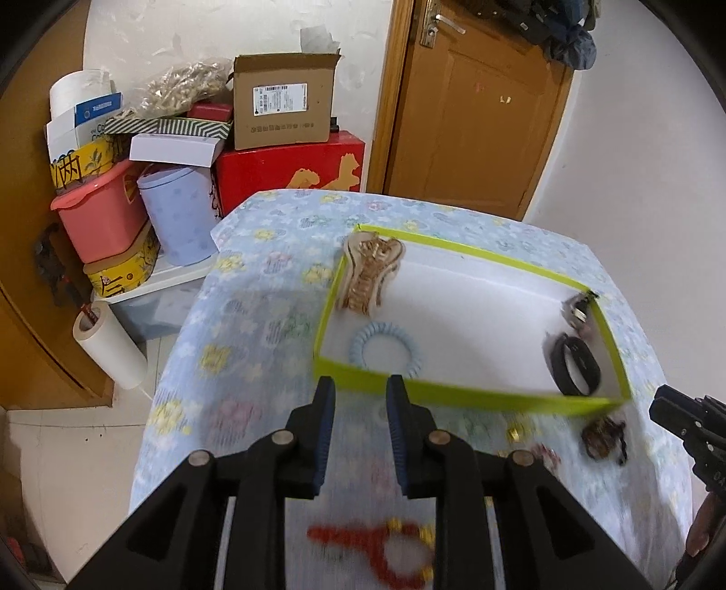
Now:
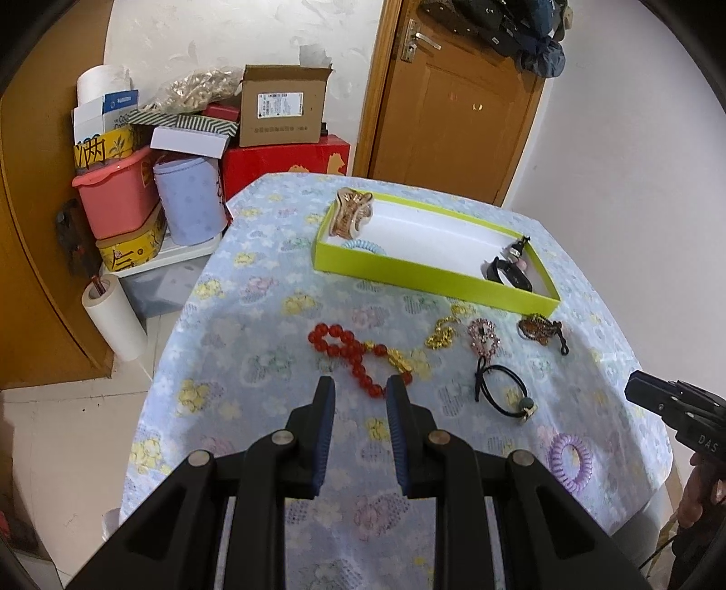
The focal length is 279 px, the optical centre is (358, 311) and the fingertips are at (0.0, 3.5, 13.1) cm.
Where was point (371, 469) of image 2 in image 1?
out of view
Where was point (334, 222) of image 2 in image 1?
[344, 292]
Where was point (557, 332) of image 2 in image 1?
[619, 436]
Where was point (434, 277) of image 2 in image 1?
[487, 396]
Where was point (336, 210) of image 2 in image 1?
[348, 274]
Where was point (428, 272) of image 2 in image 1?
[478, 393]
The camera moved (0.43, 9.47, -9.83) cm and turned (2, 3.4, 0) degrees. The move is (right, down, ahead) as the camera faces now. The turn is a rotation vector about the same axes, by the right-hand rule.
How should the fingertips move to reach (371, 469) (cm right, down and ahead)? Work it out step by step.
Match in image 1: out of view, so can't triangulate
Estimated depth ≈ 15.2 cm
Right of the camera ≈ 0.8 cm
Down from the camera ≈ 9.7 cm
Offset = (right, down, depth) - fingertips = (0.8, 9.7, 15.2) - (0.0, 3.5, 13.1) = (0.8, 6.2, 2.1) cm
Is that point where the fingertips would close? no
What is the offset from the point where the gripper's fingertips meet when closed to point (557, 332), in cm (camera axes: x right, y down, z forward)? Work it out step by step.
Match in image 1: (619, 436)
Lens distortion: too large to triangulate
Estimated depth ≈ 25.7 cm
Right of the camera ≈ 22.6 cm
Down from the camera ≈ 2.5 cm
Offset = (right, down, depth) - fingertips = (22.6, 2.5, 25.7) - (0.0, 3.5, 13.1) = (22.6, -1.0, 12.6) cm
Is that point where the fingertips would close? no
